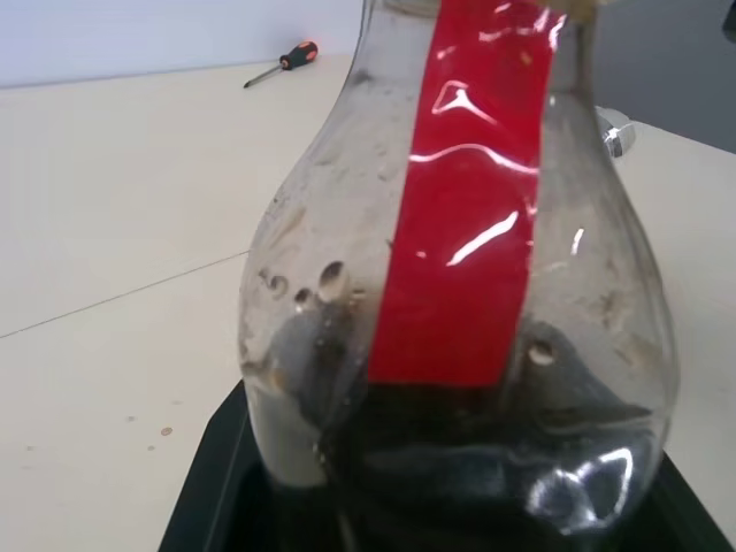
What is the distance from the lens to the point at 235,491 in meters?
0.060

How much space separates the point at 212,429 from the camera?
0.072 m

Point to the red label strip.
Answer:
(470, 196)

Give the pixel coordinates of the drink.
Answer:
(483, 470)

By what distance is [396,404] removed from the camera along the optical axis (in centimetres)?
7.8

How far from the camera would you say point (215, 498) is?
0.058 metres

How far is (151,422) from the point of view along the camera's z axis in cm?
19.8

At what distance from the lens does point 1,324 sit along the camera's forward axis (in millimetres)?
231

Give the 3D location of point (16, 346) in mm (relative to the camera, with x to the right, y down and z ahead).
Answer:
(-174, 34, 222)

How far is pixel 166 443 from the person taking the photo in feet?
0.629

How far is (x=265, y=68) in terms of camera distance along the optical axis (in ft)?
2.054
